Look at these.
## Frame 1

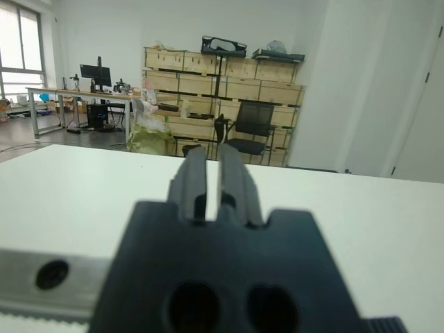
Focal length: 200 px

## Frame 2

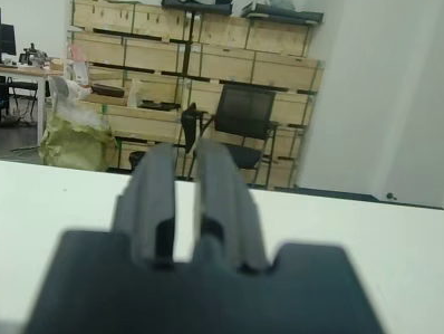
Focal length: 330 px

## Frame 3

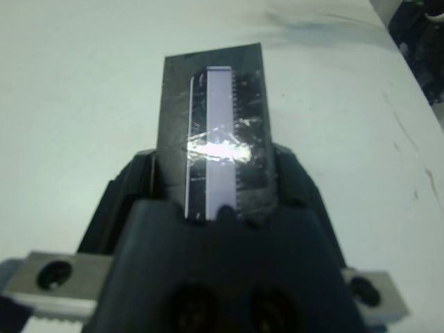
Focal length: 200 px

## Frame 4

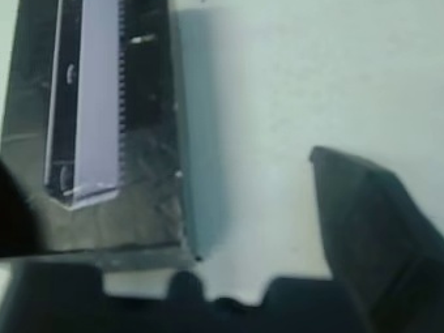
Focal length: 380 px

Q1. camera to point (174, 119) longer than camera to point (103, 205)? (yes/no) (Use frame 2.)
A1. yes

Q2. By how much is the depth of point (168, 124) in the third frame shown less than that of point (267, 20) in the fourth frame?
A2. 0.04 m

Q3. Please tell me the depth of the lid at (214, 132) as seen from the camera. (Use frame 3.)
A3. ~0.10 m

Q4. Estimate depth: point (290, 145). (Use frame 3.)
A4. ~0.19 m

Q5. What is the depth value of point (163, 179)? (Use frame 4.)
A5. ~0.10 m

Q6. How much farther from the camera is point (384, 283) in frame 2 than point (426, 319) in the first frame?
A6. 0.21 m

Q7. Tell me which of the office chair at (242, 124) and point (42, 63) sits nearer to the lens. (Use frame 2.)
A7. the office chair at (242, 124)

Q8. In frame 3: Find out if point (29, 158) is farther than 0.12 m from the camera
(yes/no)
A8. yes

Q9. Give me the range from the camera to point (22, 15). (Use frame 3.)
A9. ~0.29 m

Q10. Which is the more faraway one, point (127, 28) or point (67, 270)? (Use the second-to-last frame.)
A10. point (127, 28)

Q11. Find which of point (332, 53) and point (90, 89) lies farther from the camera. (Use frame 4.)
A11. point (332, 53)

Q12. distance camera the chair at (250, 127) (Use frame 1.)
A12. ~2.61 m

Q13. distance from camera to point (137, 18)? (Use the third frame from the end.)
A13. ~2.84 m

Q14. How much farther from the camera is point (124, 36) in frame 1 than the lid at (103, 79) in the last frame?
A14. 3.43 m

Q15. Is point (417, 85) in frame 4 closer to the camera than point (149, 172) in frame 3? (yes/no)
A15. no

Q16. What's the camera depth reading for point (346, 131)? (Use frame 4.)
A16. ~0.12 m

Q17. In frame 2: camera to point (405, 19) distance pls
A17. ~2.43 m

